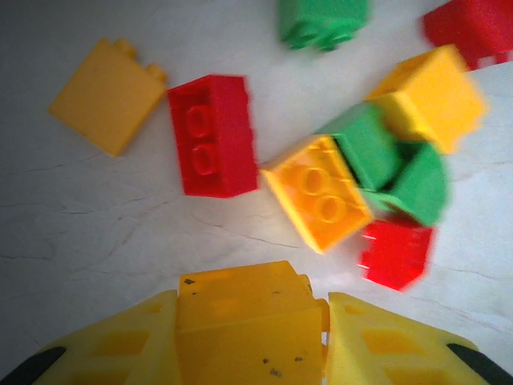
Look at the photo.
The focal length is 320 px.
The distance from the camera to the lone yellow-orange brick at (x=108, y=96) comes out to 0.129 m.
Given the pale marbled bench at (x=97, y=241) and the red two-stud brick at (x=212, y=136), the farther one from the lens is the pale marbled bench.
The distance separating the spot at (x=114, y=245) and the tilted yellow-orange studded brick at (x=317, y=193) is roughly 0.101 m.
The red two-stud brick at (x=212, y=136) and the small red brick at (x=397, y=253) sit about 0.103 m from each other.
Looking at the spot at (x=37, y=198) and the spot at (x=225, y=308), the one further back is the spot at (x=37, y=198).
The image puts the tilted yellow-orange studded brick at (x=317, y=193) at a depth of 0.146 m.
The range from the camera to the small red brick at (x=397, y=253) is 0.151 m.
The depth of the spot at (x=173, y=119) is 0.139 m.
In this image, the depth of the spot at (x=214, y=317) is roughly 0.076 m.
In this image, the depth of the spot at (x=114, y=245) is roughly 0.153 m.
